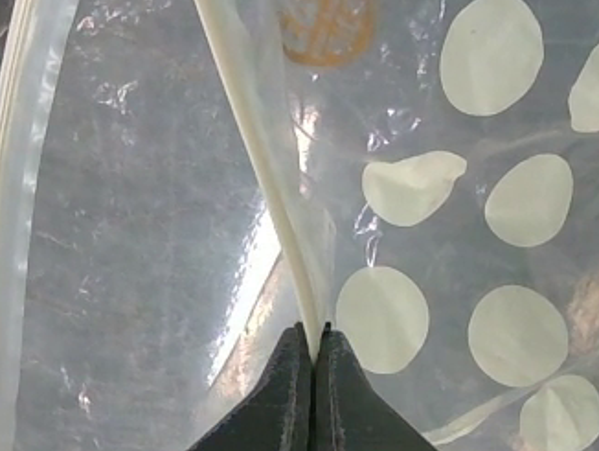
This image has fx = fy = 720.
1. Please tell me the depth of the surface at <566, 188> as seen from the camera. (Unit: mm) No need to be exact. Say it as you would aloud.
two hundred eighty-four millimetres
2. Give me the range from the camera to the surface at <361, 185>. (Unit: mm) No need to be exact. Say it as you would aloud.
three hundred three millimetres
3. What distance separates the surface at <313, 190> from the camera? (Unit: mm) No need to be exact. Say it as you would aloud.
three hundred eight millimetres
